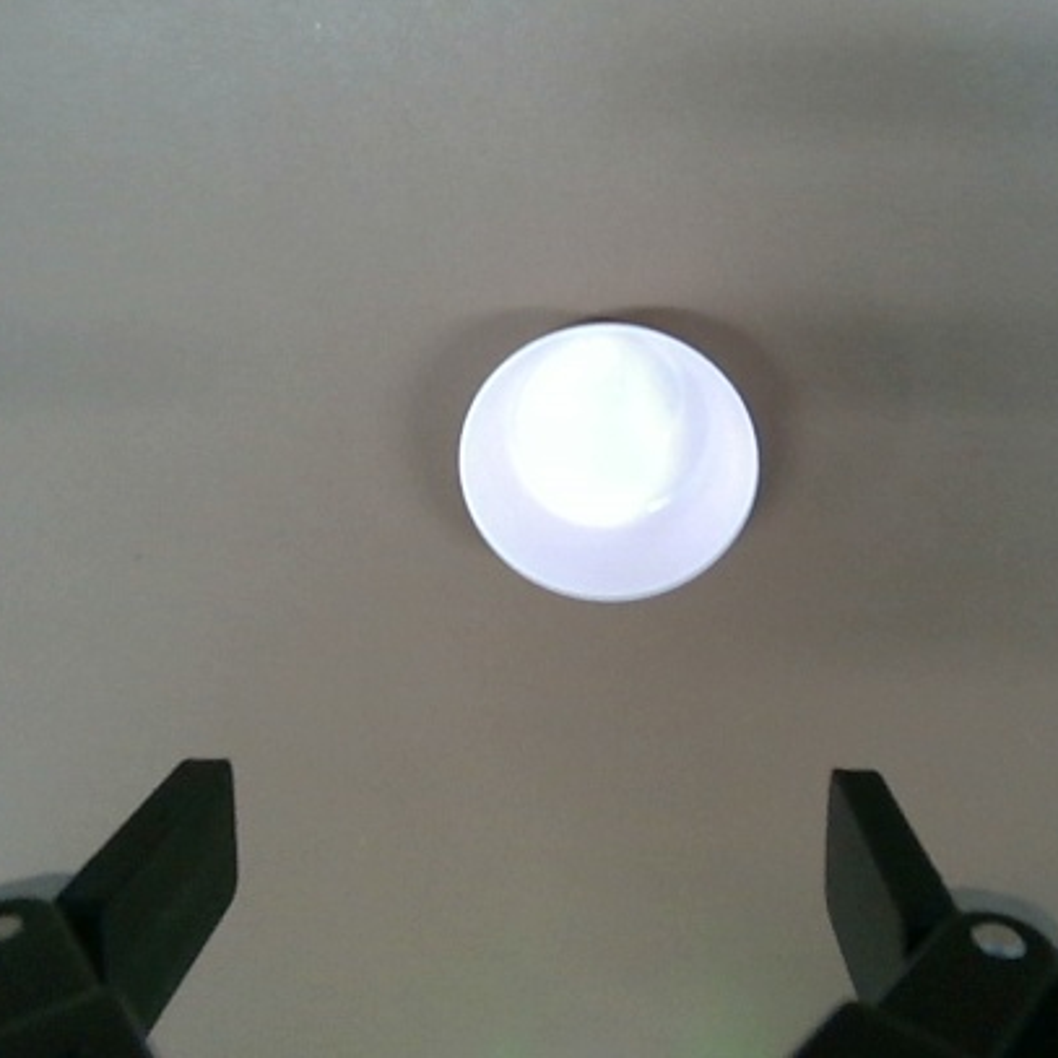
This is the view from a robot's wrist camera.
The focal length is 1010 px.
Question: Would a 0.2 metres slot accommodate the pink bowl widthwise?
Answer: Yes

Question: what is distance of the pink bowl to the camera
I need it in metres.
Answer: Roughly 0.439 metres.

